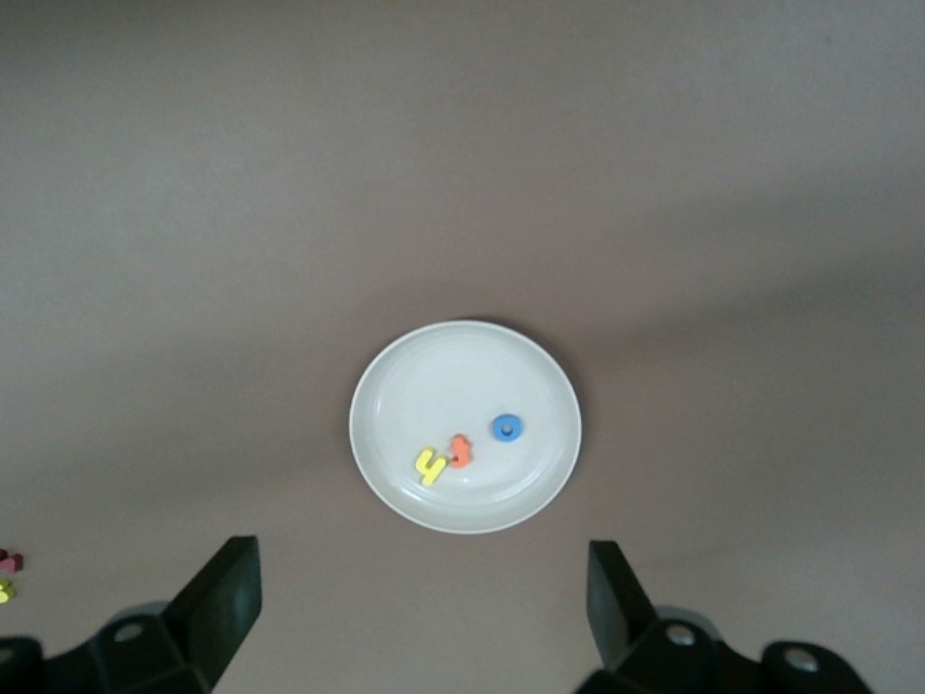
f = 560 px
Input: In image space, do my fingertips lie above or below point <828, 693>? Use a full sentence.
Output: The fingertips appear above point <828, 693> in the image.
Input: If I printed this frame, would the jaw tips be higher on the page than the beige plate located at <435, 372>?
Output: No.
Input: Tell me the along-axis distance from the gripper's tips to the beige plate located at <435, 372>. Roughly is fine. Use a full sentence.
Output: Moving straight along its axis, the tool tip reaches the level of the beige plate located at <435, 372> after 32 cm.
